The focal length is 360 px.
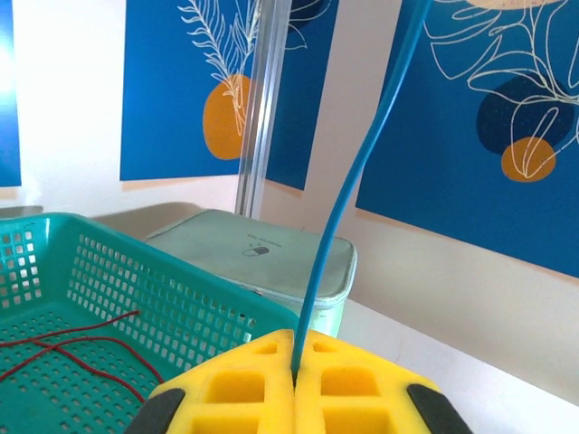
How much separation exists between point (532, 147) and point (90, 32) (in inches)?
23.15

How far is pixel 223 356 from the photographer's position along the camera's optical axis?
0.076 m

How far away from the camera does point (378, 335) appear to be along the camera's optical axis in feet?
1.566

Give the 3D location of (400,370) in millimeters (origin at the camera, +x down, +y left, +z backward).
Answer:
(30, -22, -69)

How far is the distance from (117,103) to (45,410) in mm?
380

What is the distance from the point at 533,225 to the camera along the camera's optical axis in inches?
18.76

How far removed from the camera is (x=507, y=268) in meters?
0.500

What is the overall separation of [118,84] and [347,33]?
375 mm

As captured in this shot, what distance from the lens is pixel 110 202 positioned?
52.8 cm

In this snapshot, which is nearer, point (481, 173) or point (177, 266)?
point (177, 266)

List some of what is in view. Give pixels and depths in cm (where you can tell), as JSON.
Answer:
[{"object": "blue cable", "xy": [348, 181]}, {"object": "pale green case", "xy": [263, 254], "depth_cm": 46.5}]

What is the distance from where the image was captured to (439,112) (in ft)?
1.737

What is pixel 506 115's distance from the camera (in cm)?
48.0

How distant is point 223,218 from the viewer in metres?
0.553

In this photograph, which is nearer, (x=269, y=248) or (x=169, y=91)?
(x=269, y=248)

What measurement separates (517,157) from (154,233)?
1.617 ft

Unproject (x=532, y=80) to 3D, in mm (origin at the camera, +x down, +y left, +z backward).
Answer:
(-178, -316, -458)

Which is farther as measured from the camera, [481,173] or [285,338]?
[481,173]
